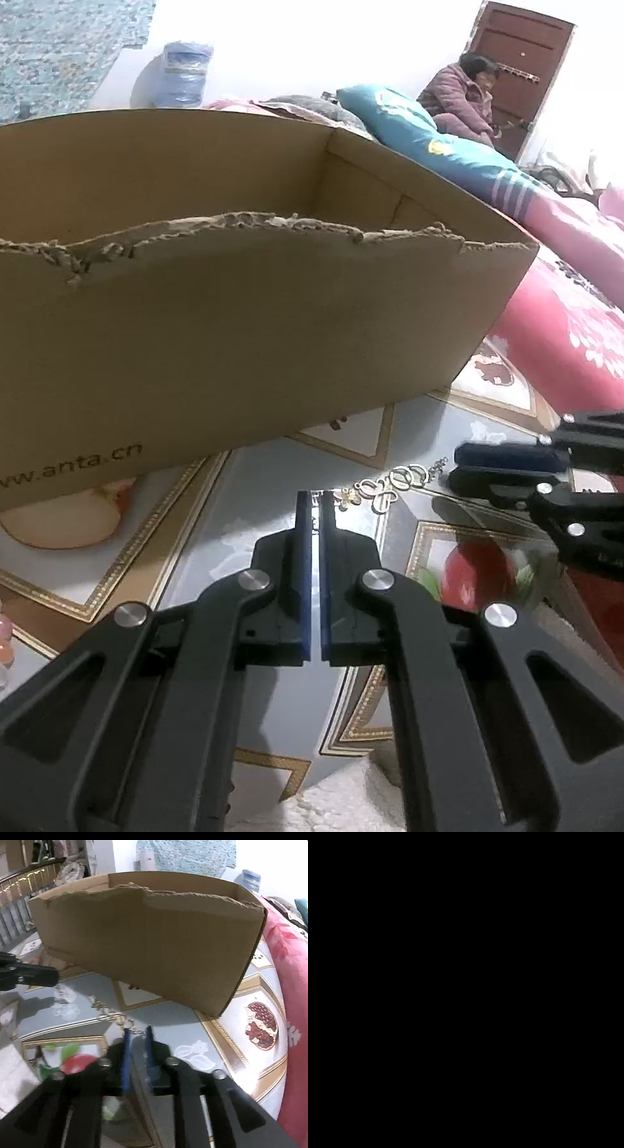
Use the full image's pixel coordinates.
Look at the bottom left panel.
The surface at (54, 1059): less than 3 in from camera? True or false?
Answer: false
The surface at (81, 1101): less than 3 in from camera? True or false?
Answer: true
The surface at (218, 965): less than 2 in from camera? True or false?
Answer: false
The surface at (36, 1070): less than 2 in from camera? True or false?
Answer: false
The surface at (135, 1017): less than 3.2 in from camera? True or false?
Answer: false
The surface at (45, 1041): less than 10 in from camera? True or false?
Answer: true
